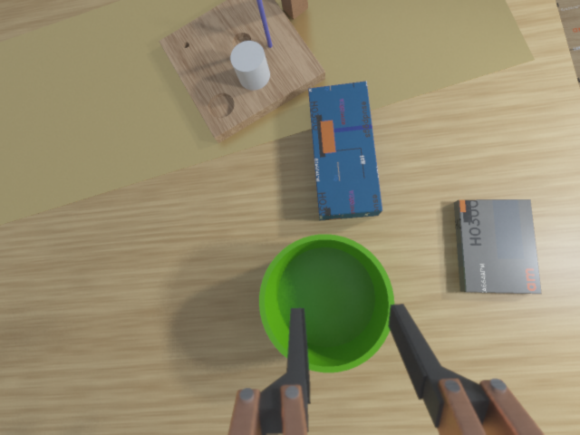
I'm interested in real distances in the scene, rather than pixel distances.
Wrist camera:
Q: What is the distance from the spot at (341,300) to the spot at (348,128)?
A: 6.5in
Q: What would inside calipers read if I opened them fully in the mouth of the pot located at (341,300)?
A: 3.8in
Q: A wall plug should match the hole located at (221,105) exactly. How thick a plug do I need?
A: 1.2in
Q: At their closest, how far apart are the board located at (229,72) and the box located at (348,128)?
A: 0.6in
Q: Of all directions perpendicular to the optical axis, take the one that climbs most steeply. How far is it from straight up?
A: 78°
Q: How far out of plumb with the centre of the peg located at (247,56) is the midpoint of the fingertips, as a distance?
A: 9.7in
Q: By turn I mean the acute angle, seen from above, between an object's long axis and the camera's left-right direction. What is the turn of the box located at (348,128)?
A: 86°
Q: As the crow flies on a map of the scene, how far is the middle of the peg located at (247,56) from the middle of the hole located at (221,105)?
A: 1.9in
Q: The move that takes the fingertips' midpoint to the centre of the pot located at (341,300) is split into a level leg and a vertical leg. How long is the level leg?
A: 0.4in
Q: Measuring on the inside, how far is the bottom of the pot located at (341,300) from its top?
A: 2.3in
